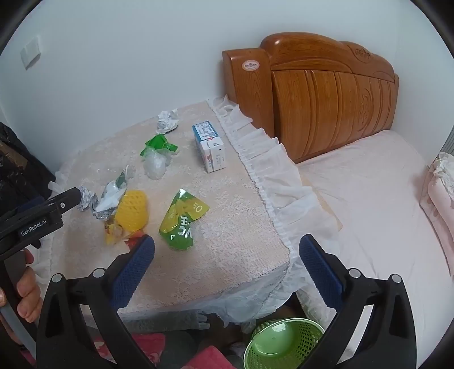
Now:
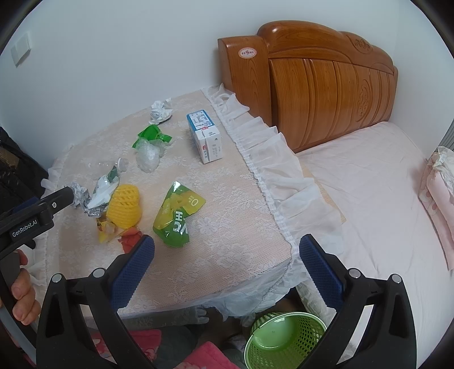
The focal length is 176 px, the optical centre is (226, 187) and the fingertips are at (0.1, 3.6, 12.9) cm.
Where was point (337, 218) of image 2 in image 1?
[334, 225]
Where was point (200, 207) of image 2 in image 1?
[204, 213]
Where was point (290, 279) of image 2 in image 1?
[289, 284]
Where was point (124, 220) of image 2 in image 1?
[131, 223]
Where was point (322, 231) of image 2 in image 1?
[319, 237]
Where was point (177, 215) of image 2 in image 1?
[182, 220]
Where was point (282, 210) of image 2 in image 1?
[281, 217]
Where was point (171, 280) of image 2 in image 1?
[175, 281]
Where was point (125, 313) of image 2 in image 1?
[128, 313]
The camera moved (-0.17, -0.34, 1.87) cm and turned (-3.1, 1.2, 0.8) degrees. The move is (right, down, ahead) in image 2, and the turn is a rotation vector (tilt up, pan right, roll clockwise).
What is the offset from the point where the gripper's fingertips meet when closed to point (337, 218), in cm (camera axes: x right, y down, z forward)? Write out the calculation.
Match in image 1: (334, 225)
Lens distortion: too large to triangulate
Depth ≈ 22.6 cm
Right of the camera ≈ 17.1 cm
Down from the camera ≈ 4.8 cm
From the fingertips = (right, down, depth) - fingertips = (17.1, 4.8, 22.6) - (0.1, 3.6, 12.9) = (17.0, 1.2, 9.7) cm
Between the fingers? no
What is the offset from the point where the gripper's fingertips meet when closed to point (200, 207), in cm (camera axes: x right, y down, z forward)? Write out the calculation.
Match in image 1: (204, 213)
Lens distortion: small
With the camera's turn undone = (204, 213) rotated by (3.1, -1.2, -0.8) degrees = (201, 204)
Disparity in y = 204 - 207 = -3 px, too small to triangulate
Depth ≈ 28.8 cm
Right of the camera = (x - centre x) * depth / focal length = (200 - 226) * 28.8 / 176 = -4.3 cm
Down from the camera = (y - centre y) * depth / focal length = (207 - 187) * 28.8 / 176 = 3.3 cm
From the fingertips = (right, down, depth) - fingertips = (-4.3, 3.3, 28.8) - (0.1, 3.6, 12.9) = (-4.4, -0.3, 15.9) cm
Between the fingers? no
